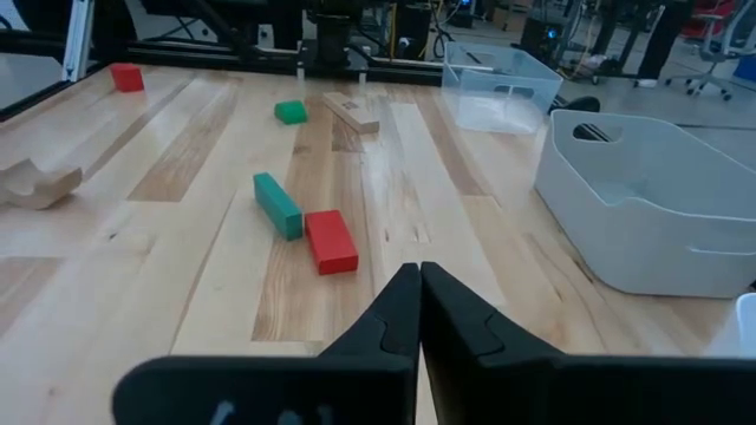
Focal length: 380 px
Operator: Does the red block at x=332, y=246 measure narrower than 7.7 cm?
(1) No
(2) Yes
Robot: (2) Yes
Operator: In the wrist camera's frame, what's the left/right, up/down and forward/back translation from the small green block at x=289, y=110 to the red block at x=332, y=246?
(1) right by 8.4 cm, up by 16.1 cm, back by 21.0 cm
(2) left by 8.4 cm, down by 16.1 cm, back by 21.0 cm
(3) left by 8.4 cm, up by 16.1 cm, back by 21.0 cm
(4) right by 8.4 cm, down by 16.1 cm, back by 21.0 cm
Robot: (4) right by 8.4 cm, down by 16.1 cm, back by 21.0 cm
